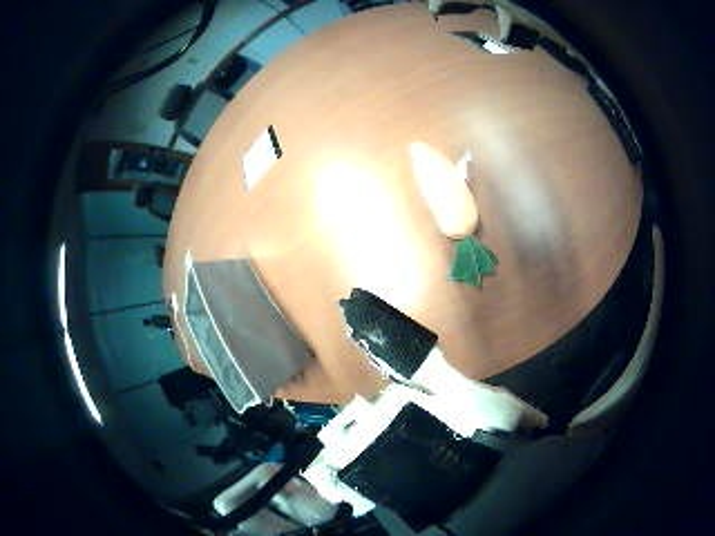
Does the spot at pixel x=474, y=215 sit beyond the 7 cm mark from the camera?
Yes.
The spot at pixel x=215, y=224 — depth in centimeters?
51.8 cm.
Estimate, in the real 3D scene, the distance from the spot at pixel x=318, y=224 to the spot at pixel x=302, y=389. (Unit: centimeters)
44.0 cm.
Figure out whether the spot at pixel x=421, y=244 or the spot at pixel x=313, y=155 is nearer the camera.
The spot at pixel x=421, y=244.
From where this photo was taken, how far away is the spot at pixel x=302, y=389 in centimeters?
38.6 cm.
Give me the range from the camera to the spot at pixel x=318, y=224. (Unit: centimeters)
32.9 cm.
Depth estimate for the spot at pixel x=472, y=179, please. (Unit: centimeters)
21.6 cm.
